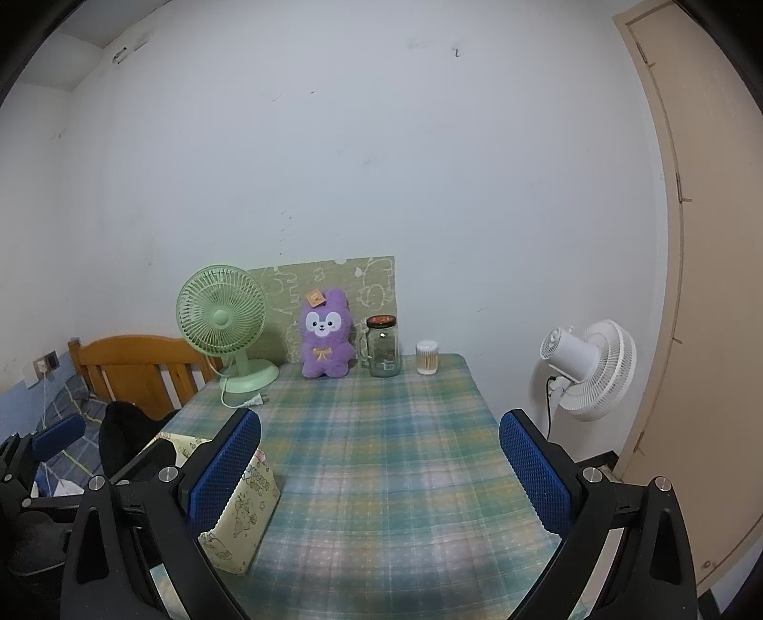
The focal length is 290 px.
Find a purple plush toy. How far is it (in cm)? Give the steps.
Location: (327, 352)
Edge pixels: (302, 335), (349, 332)
Apparent size = sqrt((349 - 302)**2 + (335 - 332)**2) = 47 px
Real size ~ 12.0 cm
Distance from the camera = focal length * real size / apparent size = 290 * 12.0 / 47 = 74.0 cm
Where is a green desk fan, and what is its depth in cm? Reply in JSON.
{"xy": [221, 302], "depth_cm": 57.4}
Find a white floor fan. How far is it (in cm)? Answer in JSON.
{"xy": [594, 360], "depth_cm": 61.3}
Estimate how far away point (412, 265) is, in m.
0.754
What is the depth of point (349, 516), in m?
0.334
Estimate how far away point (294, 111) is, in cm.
61.6
